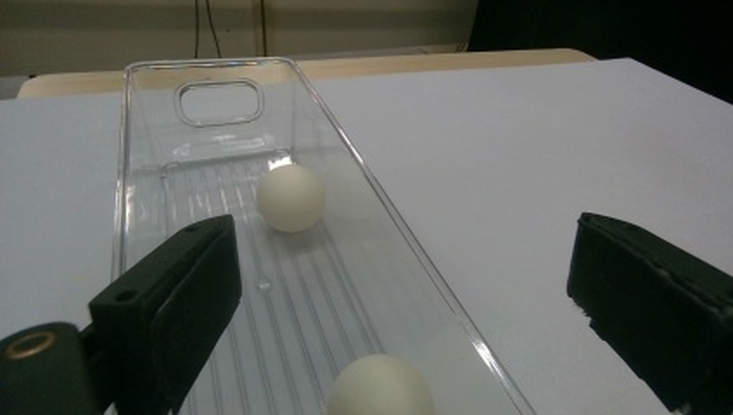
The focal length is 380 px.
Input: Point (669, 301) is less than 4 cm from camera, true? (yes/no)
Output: no
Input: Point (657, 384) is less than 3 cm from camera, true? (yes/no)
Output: no
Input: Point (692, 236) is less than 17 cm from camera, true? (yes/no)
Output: no
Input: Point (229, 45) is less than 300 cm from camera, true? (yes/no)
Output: yes
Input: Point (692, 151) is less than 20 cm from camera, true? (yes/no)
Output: no
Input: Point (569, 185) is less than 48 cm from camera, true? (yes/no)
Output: yes
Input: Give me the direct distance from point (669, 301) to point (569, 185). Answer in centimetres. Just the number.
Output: 27.7
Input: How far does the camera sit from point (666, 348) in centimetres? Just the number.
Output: 6.5
